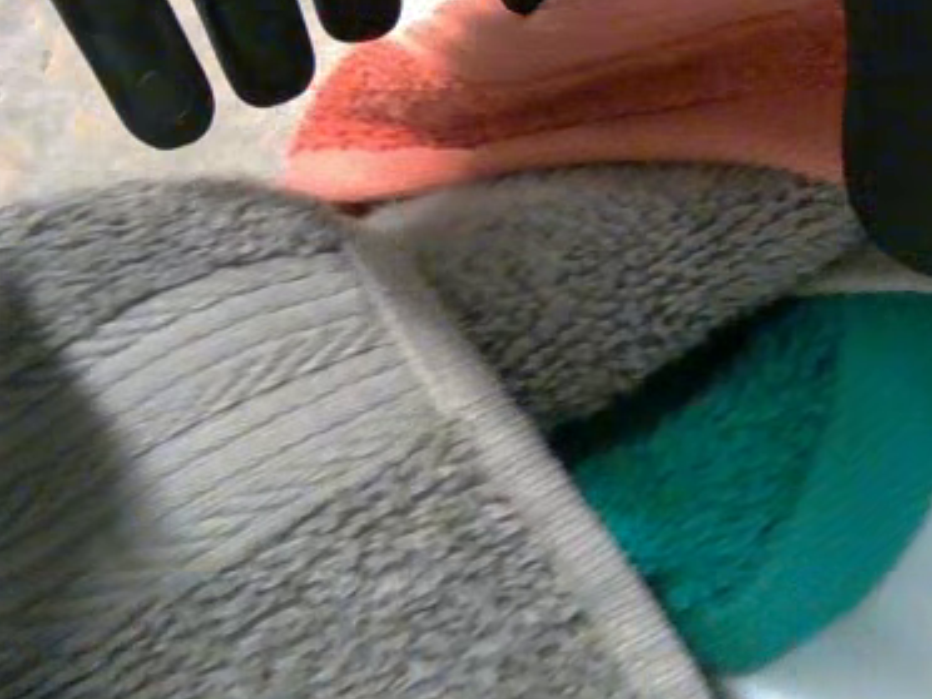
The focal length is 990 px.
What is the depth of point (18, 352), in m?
0.13
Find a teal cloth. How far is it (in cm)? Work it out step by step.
Position in the image: (767, 474)
Endpoints: (738, 329), (889, 568)
Apparent size = √((889 - 738)² + (568 - 329)²) = 283 px
Real size ≈ 3.6 cm
Depth = focal length × real size / apparent size = 990 × 3.6 / 283 = 12.6 cm
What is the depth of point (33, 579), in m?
0.11
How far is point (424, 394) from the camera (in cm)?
12.5
